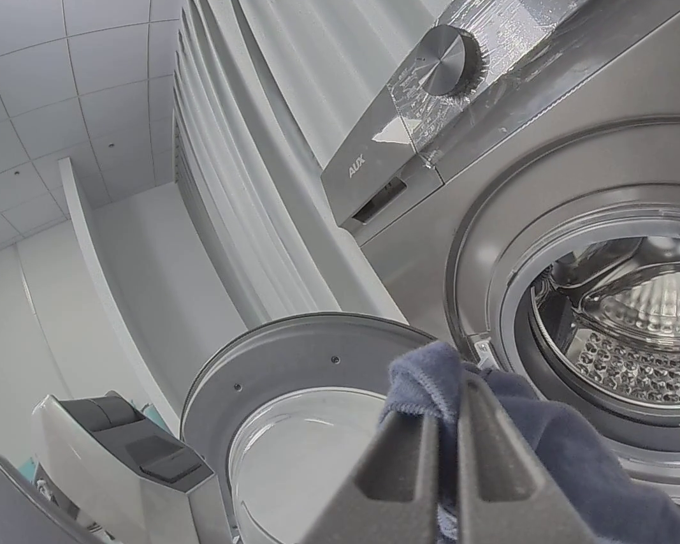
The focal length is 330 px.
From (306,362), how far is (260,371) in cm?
6.0

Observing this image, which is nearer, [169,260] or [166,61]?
[166,61]

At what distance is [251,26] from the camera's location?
1.410 m

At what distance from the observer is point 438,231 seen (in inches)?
13.61

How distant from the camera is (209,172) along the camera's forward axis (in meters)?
2.453

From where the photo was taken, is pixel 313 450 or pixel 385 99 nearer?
pixel 385 99

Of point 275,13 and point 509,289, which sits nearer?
point 509,289

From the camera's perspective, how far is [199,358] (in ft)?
12.554

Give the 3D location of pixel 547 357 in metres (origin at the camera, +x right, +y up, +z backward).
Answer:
(0.258, -0.123, -0.377)

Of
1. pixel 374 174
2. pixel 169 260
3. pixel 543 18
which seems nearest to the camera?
pixel 543 18

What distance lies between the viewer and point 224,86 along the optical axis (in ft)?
5.354

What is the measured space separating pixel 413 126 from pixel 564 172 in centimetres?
14.9

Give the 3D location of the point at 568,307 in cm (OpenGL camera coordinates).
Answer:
(43.1, -8.7, -54.9)

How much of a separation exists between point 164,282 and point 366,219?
412.6cm

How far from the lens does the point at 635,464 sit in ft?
0.945

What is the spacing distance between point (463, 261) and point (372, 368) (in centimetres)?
16.6

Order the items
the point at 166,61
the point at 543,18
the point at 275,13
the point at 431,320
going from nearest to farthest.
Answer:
the point at 543,18 < the point at 431,320 < the point at 275,13 < the point at 166,61

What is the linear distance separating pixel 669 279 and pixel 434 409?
60.3cm

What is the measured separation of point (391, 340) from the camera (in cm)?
39.4

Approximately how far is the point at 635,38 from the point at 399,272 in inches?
14.50

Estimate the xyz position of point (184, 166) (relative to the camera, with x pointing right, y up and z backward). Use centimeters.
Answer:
(-178.9, 108.5, -360.2)

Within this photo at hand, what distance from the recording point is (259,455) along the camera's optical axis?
41.1 cm

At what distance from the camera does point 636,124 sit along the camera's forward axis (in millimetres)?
144
